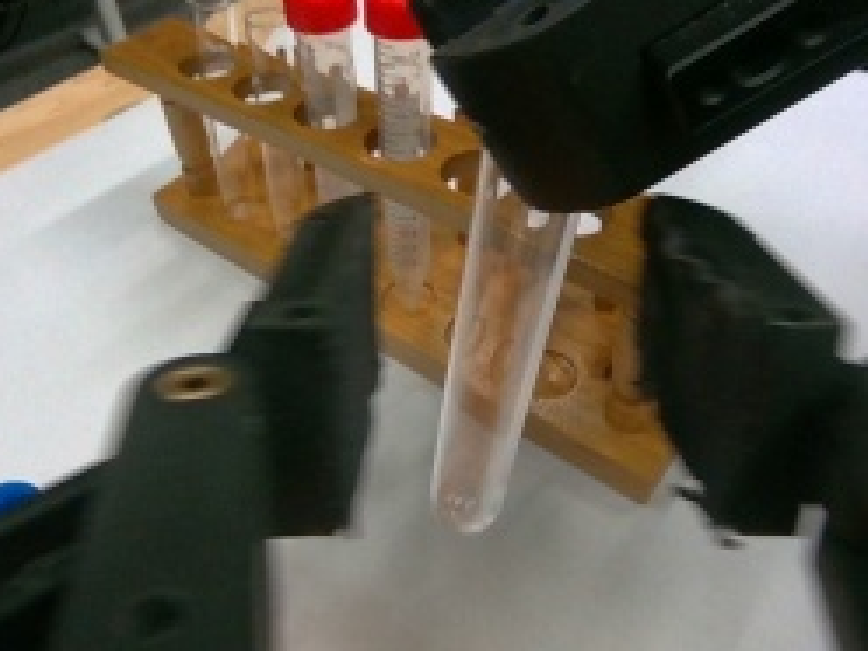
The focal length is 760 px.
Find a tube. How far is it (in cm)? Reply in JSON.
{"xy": [495, 337], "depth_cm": 11.2}
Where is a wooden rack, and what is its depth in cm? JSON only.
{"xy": [278, 110], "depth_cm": 25.0}
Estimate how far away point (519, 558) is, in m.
0.22
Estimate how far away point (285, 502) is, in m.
0.08
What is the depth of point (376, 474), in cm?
24.4
